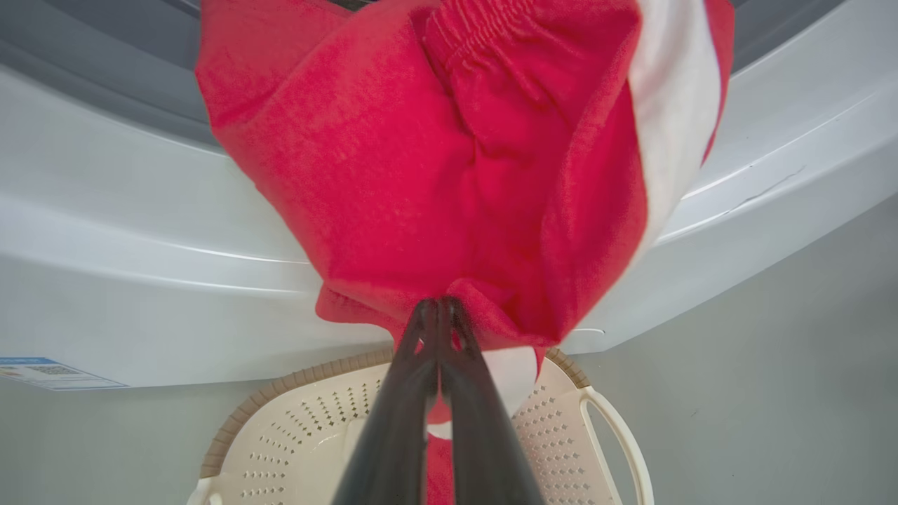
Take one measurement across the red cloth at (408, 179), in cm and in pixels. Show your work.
Physical size ~ 11.9 cm
Endpoints: (252, 179), (647, 179)
Apparent size = 647 - 252 = 395 px
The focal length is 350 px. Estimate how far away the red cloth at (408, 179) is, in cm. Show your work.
Depth = focal length * physical size / apparent size = 350 * 11.9 / 395 = 10.5 cm
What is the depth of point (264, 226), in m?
0.172
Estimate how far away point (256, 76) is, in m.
0.109
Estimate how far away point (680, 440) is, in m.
0.414
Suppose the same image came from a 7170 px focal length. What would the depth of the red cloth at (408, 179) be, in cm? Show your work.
Depth = focal length * physical size / apparent size = 7170 * 11.9 / 395 = 216.0 cm
